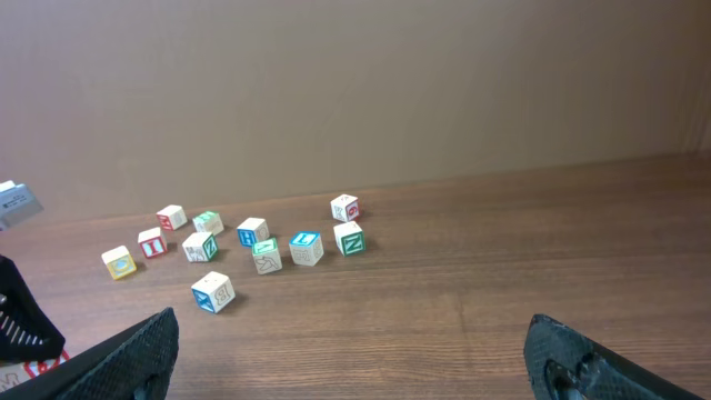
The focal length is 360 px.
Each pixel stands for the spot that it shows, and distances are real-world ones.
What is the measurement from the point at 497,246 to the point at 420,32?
324 mm

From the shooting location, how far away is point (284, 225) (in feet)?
1.819

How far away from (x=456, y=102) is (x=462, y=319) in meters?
0.359

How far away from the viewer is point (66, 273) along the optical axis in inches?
20.44

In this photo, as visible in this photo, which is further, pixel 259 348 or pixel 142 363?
pixel 259 348

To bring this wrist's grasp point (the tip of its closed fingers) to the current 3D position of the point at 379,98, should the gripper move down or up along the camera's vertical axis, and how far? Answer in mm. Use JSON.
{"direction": "up", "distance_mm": 194}

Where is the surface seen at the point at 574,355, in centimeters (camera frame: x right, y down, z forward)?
(4.6, 3.2, 7.4)

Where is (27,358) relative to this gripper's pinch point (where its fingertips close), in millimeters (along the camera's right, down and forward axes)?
(-211, 69, 137)

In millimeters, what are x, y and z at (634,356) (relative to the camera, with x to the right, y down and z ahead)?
(217, 121, 274)

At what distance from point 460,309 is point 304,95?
1.308 ft

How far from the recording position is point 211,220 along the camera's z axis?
54.9cm

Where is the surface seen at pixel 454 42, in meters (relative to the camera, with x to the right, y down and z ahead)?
(0.152, -0.231, 0.531)

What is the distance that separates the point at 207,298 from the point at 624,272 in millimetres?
429

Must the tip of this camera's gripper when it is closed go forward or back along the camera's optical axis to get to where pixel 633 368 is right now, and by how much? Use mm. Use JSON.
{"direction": "back", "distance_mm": 29}

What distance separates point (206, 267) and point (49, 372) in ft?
1.454

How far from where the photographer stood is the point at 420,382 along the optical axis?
0.281m

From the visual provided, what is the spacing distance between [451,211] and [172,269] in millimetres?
393

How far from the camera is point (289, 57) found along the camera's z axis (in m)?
0.551

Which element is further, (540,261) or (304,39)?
(304,39)

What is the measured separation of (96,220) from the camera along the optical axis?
26.86 inches

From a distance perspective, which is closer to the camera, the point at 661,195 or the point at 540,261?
the point at 540,261

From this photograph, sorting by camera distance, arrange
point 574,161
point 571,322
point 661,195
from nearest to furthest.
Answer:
point 571,322, point 661,195, point 574,161

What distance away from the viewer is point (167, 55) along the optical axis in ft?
1.825

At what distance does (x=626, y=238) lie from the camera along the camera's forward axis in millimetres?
403

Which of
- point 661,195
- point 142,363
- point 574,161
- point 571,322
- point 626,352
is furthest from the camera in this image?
point 574,161

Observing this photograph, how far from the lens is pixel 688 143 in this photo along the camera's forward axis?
1.901 feet

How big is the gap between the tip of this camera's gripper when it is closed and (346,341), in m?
0.253
